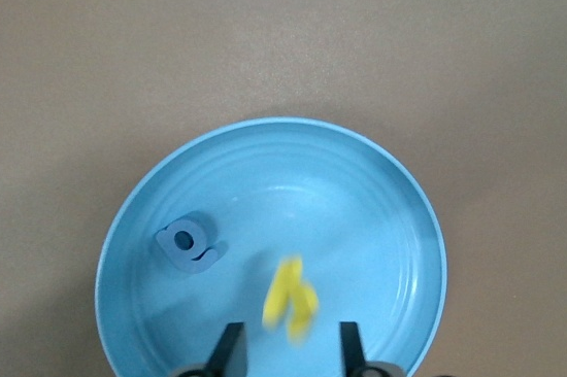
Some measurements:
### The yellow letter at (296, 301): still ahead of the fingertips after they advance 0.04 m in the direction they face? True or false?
True.

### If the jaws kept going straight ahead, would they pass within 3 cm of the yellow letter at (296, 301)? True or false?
True.

